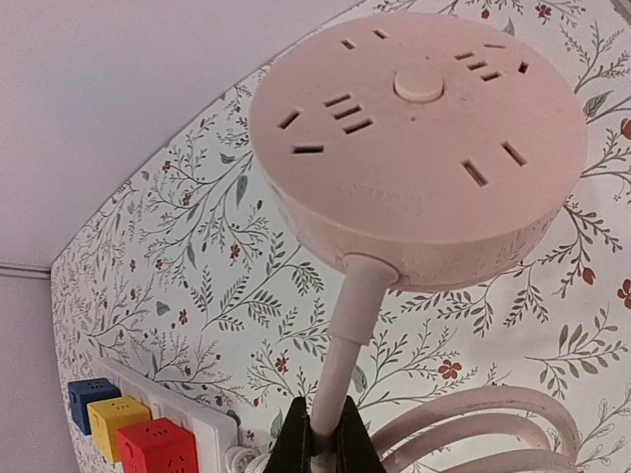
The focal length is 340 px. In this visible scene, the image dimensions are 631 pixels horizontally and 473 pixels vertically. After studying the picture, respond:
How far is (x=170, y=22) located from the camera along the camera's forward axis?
0.25 metres

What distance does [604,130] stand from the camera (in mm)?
159

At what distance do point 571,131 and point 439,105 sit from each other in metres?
0.04

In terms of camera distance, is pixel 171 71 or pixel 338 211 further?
pixel 171 71

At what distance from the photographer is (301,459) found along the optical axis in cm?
6.2

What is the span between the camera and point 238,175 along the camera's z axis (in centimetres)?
32.8

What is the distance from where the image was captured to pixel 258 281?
29.7cm

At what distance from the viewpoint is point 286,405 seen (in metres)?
0.26

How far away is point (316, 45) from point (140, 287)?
408 millimetres

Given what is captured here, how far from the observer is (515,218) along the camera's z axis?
6.7 cm

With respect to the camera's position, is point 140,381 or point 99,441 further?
point 140,381

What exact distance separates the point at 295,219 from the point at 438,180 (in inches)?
1.39

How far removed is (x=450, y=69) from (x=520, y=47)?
0.099 feet

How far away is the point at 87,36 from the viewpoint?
0.23 metres

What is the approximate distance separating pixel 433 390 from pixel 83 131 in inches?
18.14

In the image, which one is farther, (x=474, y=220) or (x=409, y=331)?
(x=409, y=331)

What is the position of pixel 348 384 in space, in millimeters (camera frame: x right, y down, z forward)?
(8, 34, 74)

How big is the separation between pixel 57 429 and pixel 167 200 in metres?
0.73

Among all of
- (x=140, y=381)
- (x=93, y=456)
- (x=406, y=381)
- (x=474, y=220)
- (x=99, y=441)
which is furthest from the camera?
(x=93, y=456)

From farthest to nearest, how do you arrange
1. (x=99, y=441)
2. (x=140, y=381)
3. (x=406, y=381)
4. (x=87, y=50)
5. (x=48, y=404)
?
(x=48, y=404), (x=140, y=381), (x=99, y=441), (x=87, y=50), (x=406, y=381)

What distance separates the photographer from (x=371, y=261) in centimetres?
7.7

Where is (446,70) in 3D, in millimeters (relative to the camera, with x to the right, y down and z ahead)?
(39, -50, 89)

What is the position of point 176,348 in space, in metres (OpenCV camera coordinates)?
(-0.158, 0.128, 0.353)
